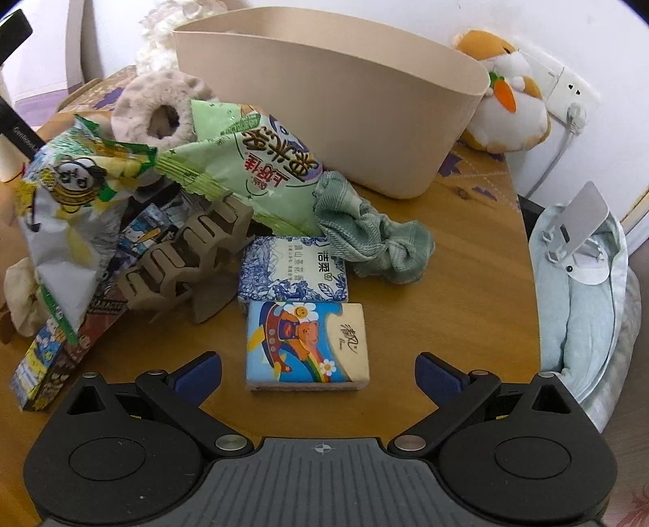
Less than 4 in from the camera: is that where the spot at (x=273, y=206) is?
no

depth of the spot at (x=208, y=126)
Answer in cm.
17.8 cm

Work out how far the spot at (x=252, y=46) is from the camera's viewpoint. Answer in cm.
16.8 cm

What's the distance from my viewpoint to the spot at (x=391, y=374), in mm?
176 mm

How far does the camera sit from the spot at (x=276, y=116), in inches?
8.6 in

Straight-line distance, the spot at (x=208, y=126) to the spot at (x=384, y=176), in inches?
5.5 in

